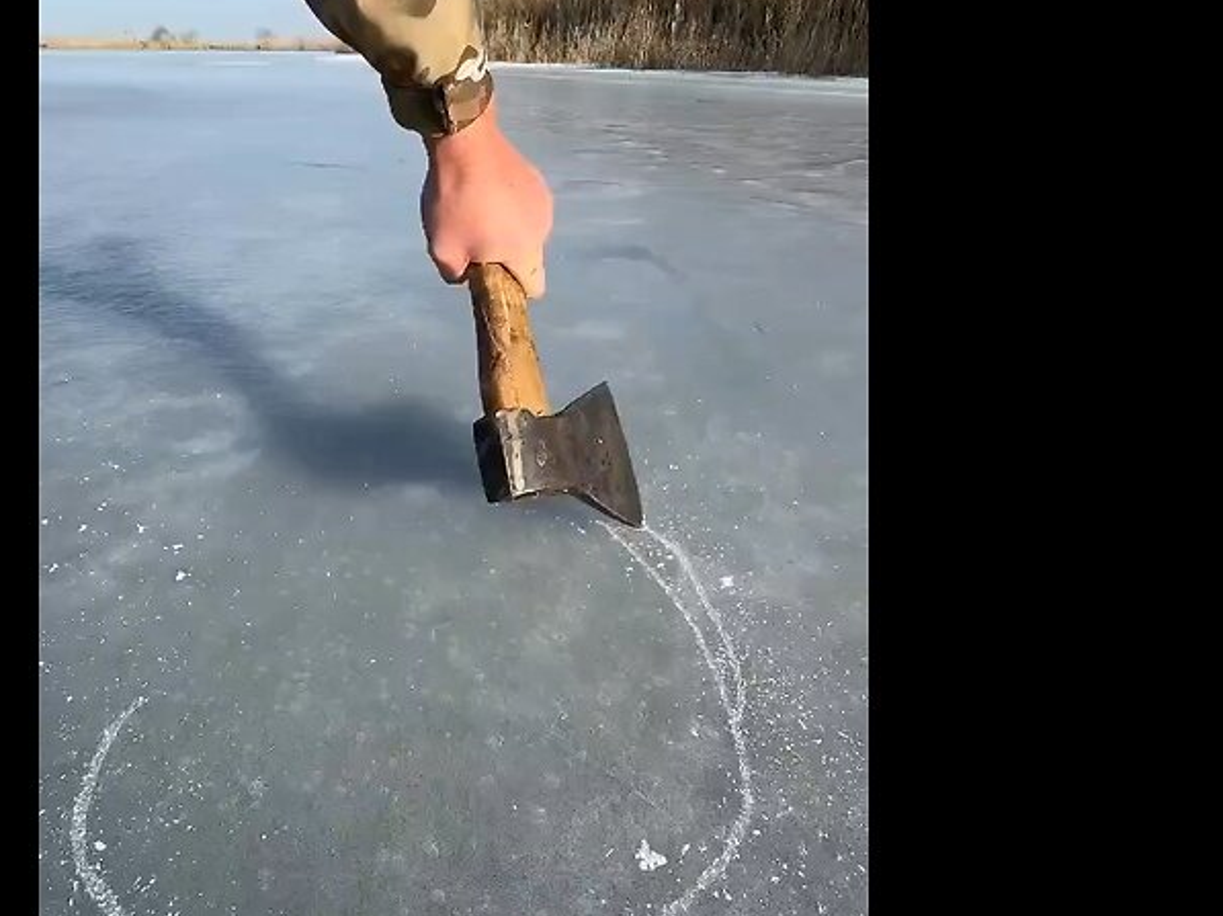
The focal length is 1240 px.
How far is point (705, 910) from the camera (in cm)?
51.3
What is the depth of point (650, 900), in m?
0.518
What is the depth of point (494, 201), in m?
0.810
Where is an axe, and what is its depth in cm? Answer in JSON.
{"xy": [527, 421], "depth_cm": 74.3}
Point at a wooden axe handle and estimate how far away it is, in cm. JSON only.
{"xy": [504, 343], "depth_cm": 79.0}
